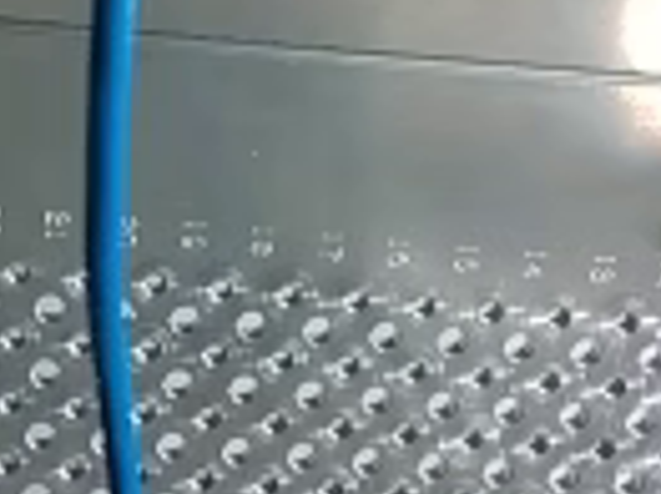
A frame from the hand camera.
What's the camera depth reading for point (290, 22)? Round it.
43 cm

Does point (396, 425) fall at a range of less than 20 cm from the camera?
No

Based on this photo, what's the distance between point (491, 254) and point (391, 143)? Round it.
4 cm

